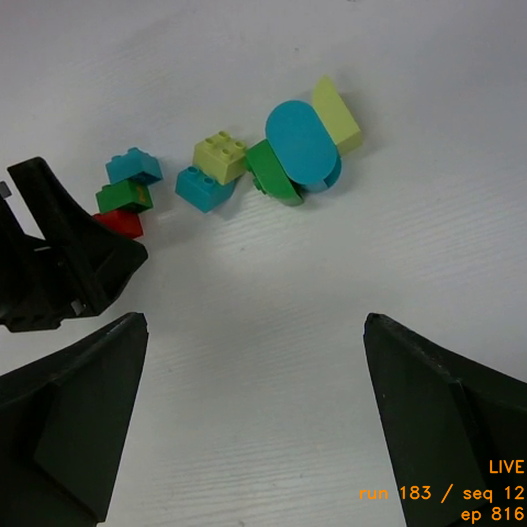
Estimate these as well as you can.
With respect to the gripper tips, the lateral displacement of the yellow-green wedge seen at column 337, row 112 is 2.2 inches to the right.
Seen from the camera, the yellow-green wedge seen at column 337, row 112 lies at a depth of 11.4 inches.
